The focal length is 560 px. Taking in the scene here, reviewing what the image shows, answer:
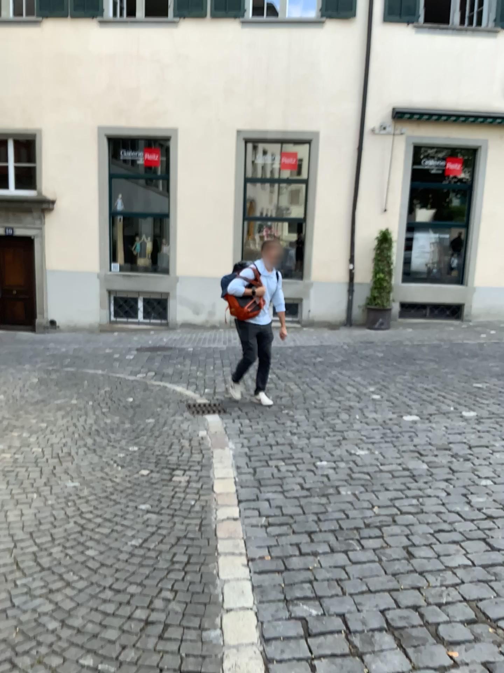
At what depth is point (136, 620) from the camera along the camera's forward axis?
7.44ft

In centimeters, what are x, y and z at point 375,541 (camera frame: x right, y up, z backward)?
(63, -106, -290)

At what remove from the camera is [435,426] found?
16.1 feet

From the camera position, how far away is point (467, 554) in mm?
2752

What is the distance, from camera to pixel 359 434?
4.78 metres

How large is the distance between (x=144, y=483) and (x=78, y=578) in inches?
46.2

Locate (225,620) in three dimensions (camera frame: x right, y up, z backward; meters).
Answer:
(-0.11, -1.15, -2.27)

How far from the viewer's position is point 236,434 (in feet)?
15.9

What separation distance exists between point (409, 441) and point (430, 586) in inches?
82.6

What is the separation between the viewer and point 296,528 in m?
3.08

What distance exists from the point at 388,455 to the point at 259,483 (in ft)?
3.58

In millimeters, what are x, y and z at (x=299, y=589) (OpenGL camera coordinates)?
(203, -1118, -2482)

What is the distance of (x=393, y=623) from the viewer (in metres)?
2.23

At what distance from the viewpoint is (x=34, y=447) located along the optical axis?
434 centimetres

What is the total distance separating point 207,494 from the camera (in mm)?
3580

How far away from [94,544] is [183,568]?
53 centimetres
